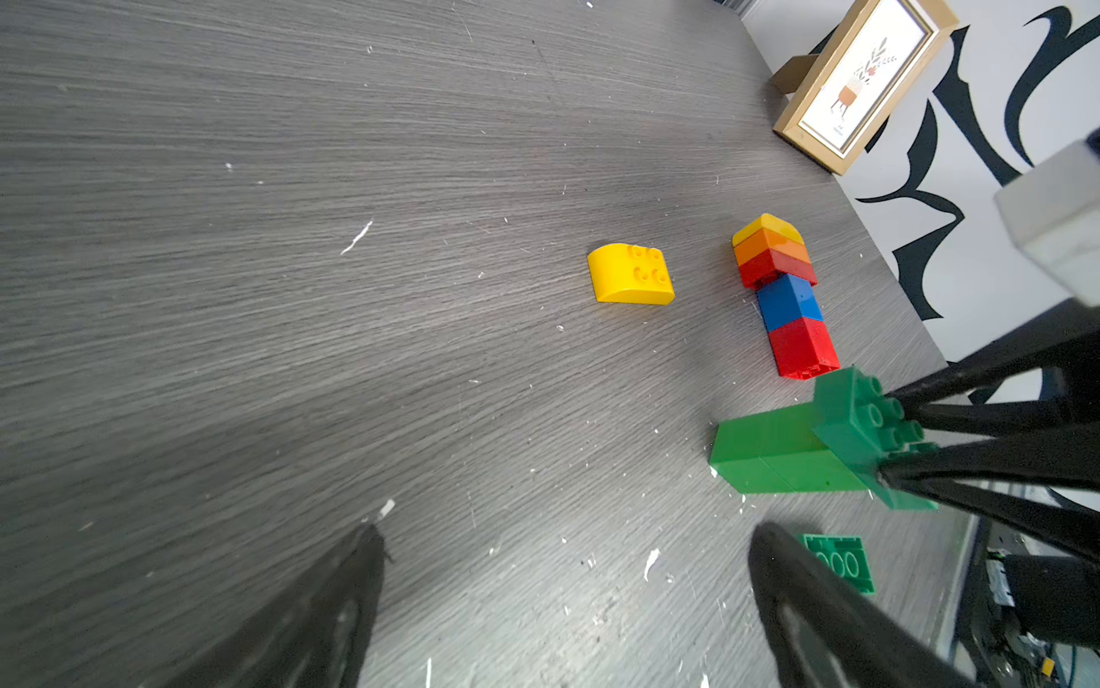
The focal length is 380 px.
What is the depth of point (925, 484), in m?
0.161
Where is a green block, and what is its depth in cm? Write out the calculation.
Position in the image: (769, 454)
Edge pixels: (784, 408), (787, 491)
Apparent span = √((787 − 784)² + (491 − 408)²) = 83 px
True span ≈ 4.4 cm
Depth = focal length × true span / apparent span = 380 × 4.4 / 83 = 20.1 cm
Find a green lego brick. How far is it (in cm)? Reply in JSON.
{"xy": [842, 552], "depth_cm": 25.0}
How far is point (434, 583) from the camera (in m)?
0.149
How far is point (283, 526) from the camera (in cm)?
13.3
